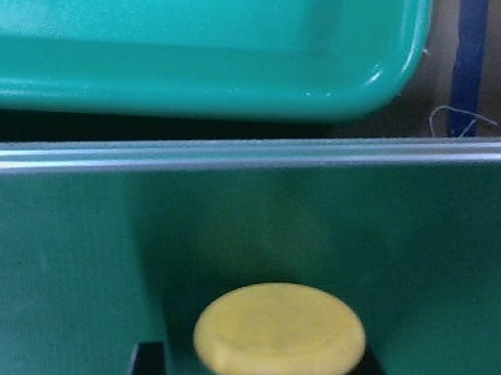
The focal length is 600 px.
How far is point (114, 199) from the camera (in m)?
0.147
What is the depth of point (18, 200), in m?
0.146
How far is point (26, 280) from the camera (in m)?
0.150
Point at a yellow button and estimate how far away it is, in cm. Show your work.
Location: (273, 339)
Endpoints: (194, 339), (364, 339)
Apparent size = 364 − 194 = 170 px
Real size ≈ 3.8 cm
Depth = focal length × real size / apparent size = 600 × 3.8 / 170 = 13.4 cm
